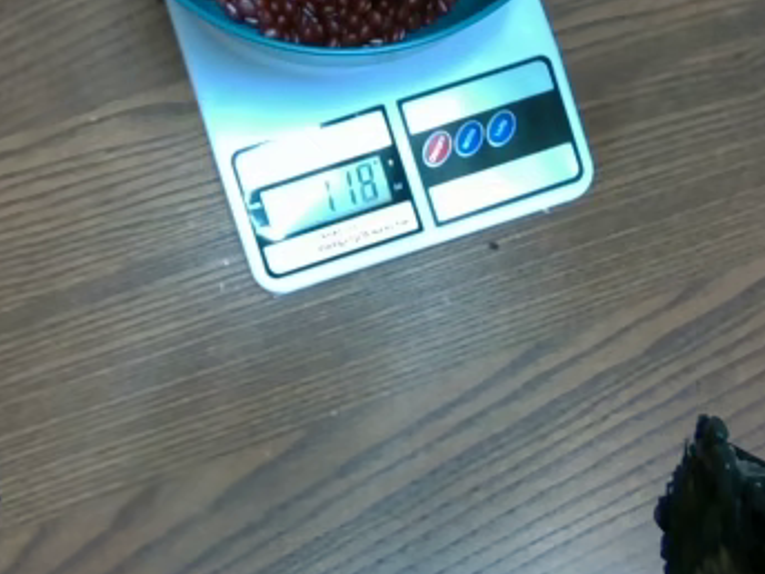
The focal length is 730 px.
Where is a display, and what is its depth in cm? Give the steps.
Pixel: (343, 192)
Endpoints: (266, 216), (385, 178)
Size in pixels = √((385 − 266)² + (216 − 178)²) = 125 px
Real size ≈ 5.2 cm
Depth = focal length × real size / size in pixels = 730 × 5.2 / 125 = 30.4 cm
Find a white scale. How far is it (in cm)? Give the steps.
Pixel: (388, 152)
Endpoints: (214, 151), (554, 45)
Size in pixels = √((554 − 214)² + (151 − 45)²) = 356 px
Real size ≈ 15.1 cm
Depth = focal length × real size / size in pixels = 730 × 15.1 / 356 = 31.0 cm
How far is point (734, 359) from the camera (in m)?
0.317
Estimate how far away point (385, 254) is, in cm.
30.4
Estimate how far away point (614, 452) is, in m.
0.312
